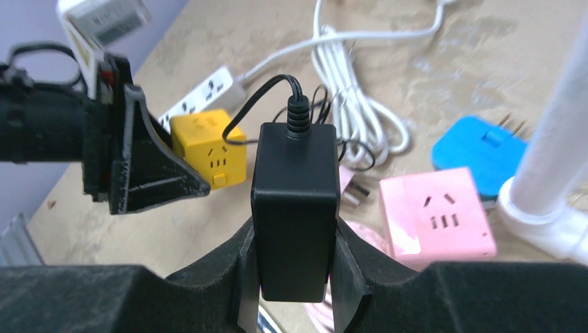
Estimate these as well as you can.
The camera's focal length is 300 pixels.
the black plug located at x=295, y=187_width ... 1.1 inches
the black plug located at x=295, y=187 depth from viewpoint ... 3.9 inches
range to the yellow cube socket ... 11.1 inches
